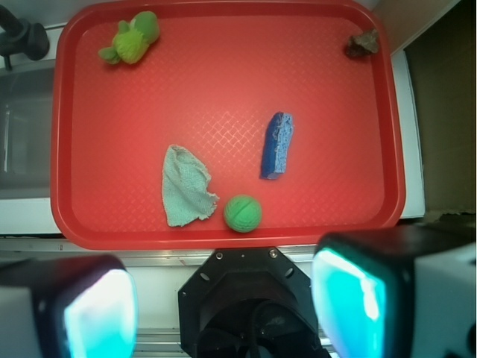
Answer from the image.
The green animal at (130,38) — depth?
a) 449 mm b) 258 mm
b
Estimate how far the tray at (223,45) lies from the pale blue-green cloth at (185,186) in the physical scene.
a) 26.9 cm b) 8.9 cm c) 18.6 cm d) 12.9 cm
c
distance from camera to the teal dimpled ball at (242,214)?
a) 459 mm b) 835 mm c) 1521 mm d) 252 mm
d
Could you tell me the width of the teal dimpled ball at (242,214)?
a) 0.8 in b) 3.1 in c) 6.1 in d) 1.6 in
d
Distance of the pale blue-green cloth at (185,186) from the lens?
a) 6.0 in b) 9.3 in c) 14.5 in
b
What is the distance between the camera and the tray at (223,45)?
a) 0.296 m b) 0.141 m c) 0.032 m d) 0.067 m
a
